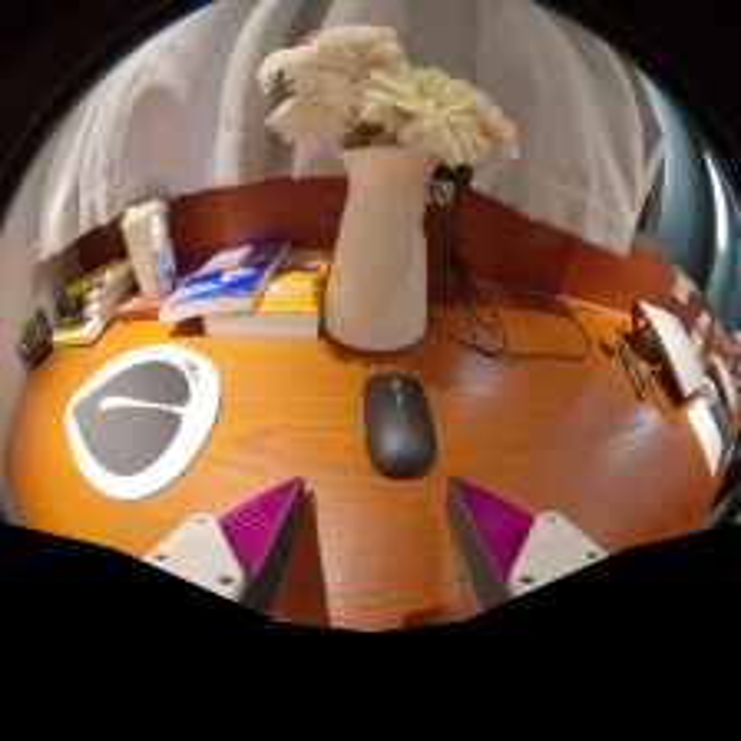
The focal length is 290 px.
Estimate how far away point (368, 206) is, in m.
0.242
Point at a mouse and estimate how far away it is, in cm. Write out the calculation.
Pixel: (398, 421)
Edges: (365, 425), (431, 425)
Size in the image = 431 - 365 = 66 px
Physical size ≈ 5.3 cm
Distance = focal length * physical size / size in the image = 290 * 5.3 / 66 = 23.3 cm
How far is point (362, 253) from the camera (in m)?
0.268
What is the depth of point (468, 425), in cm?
26.1
